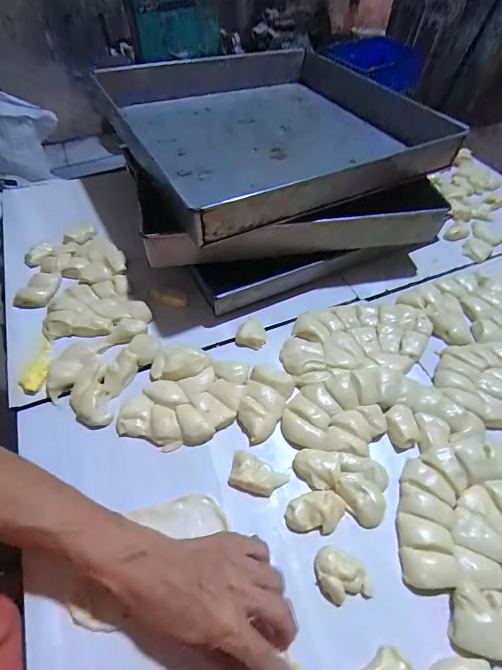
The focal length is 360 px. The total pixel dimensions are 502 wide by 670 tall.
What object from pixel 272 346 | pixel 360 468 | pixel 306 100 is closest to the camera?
pixel 360 468

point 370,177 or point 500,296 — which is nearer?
point 370,177

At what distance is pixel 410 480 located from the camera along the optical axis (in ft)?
1.249

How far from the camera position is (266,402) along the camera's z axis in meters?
0.425

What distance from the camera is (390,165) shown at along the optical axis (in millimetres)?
500

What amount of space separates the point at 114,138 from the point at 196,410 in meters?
0.442

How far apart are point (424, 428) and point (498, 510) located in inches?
3.95

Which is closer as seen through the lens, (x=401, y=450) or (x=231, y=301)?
(x=401, y=450)

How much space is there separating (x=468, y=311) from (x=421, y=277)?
0.097 m

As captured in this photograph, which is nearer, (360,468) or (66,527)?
(66,527)

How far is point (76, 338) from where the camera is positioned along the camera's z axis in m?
0.490

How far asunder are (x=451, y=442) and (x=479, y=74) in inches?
29.88

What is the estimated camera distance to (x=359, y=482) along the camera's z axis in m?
0.373

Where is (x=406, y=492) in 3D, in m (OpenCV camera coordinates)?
(0.164, 0.166, 0.376)

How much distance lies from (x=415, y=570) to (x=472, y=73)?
2.935 feet

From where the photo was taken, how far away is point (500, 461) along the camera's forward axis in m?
0.386

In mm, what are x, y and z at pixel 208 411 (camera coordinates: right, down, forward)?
(-50, 90, 418)

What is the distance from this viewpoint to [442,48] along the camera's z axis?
2.217ft

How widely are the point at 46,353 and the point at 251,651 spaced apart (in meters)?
0.403

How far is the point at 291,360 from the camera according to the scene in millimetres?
468

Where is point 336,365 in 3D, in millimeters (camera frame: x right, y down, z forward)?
(109, 39, 457)

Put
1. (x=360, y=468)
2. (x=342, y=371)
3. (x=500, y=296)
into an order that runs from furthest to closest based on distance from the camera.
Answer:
(x=500, y=296) > (x=342, y=371) > (x=360, y=468)

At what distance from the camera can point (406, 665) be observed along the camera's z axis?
0.949 feet
